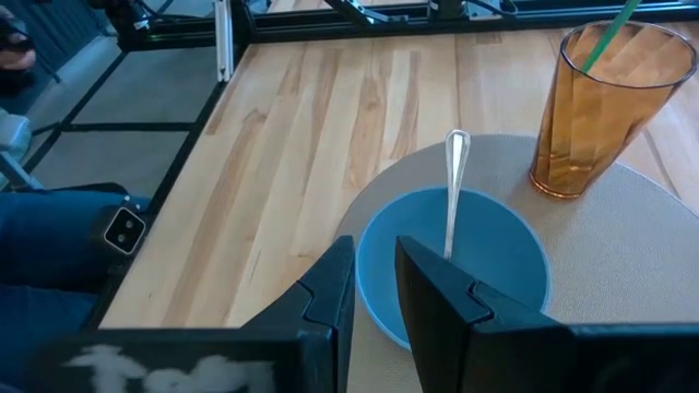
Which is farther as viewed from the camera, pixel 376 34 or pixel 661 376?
pixel 376 34

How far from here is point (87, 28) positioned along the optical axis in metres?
2.55

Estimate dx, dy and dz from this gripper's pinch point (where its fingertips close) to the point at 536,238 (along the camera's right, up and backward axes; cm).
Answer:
(14.1, -1.6, -17.3)

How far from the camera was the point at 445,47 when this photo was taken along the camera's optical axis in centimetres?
57.4

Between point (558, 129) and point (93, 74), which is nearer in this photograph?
point (558, 129)

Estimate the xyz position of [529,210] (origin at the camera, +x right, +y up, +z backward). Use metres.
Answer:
(0.195, -0.015, -0.380)

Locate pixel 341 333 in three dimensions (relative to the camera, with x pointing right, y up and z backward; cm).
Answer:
(-0.1, -2.7, -7.0)

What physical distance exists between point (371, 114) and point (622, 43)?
0.940 feet

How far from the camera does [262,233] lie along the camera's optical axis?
16.20 inches

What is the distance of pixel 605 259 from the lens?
1.106 ft

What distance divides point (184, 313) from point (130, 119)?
2.05 metres

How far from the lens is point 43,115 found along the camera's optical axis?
2.19 meters

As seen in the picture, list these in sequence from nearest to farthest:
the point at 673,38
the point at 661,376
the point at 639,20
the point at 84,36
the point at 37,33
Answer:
1. the point at 661,376
2. the point at 673,38
3. the point at 639,20
4. the point at 37,33
5. the point at 84,36

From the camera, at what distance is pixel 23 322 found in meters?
0.46

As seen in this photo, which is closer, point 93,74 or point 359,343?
point 359,343

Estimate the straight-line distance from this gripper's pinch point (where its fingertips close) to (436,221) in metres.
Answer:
0.24

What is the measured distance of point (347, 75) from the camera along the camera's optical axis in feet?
1.85

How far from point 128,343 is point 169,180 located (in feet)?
1.65

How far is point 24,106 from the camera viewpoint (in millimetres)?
2212

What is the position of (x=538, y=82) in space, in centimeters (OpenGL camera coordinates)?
(26.9, 15.9, -49.5)

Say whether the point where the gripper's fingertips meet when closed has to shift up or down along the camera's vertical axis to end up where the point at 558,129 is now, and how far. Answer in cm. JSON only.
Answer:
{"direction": "up", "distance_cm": 7.9}

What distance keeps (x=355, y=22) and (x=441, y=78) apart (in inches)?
7.58

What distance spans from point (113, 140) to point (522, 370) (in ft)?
7.62

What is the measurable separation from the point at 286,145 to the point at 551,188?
0.33 metres

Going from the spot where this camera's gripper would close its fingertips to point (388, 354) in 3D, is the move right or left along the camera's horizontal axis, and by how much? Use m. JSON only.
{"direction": "right", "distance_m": 0.026}

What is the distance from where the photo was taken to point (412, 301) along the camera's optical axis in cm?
9.0

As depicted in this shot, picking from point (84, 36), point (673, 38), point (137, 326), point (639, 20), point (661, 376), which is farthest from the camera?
point (84, 36)
